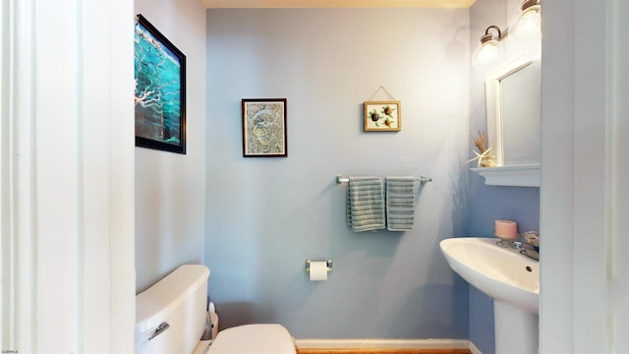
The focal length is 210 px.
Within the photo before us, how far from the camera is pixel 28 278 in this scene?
0.27 m

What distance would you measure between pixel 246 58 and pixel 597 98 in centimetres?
167

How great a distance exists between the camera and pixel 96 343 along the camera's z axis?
1.14 feet

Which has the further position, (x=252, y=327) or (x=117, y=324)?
(x=252, y=327)

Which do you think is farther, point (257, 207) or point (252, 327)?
point (257, 207)

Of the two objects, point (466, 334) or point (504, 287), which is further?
point (466, 334)

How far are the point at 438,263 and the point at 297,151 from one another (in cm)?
130

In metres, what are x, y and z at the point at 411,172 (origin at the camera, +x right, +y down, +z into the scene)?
(0.71, -0.03, 1.51)

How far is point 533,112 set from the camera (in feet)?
3.49

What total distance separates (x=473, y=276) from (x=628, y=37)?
93cm

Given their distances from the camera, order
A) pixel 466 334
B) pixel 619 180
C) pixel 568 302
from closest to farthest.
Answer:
pixel 619 180
pixel 568 302
pixel 466 334

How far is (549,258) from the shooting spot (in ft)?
1.15

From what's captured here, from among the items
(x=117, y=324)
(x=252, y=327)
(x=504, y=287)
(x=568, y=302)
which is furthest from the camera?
(x=252, y=327)

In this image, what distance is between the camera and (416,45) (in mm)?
1485

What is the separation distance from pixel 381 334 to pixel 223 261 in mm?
1257

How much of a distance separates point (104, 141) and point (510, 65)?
177 centimetres

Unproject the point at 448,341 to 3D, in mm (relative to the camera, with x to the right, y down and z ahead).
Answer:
(958, 1176, 1478)

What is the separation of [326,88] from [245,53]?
2.09 feet

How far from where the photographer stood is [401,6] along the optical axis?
1470 mm

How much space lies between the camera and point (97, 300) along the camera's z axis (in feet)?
1.16

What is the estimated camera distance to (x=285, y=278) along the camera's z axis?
4.95ft

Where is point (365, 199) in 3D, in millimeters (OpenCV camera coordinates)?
(353, 154, 1441)

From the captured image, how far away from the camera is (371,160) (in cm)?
152
